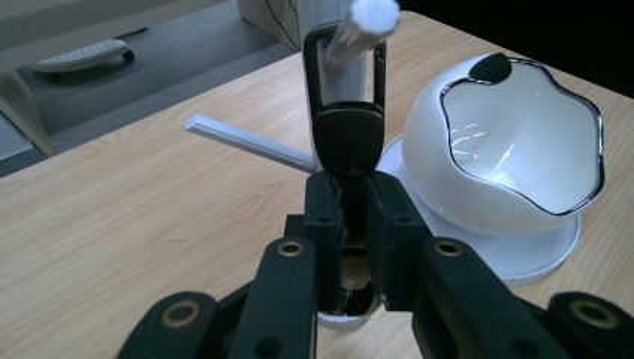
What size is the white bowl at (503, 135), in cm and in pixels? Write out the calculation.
True size ~ 13.5 cm
Opposite edges: (402, 145), (601, 145)
Apparent size = 601 - 402 = 199 px
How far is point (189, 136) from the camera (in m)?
0.356
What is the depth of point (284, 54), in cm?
165.2
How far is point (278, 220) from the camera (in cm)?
28.1
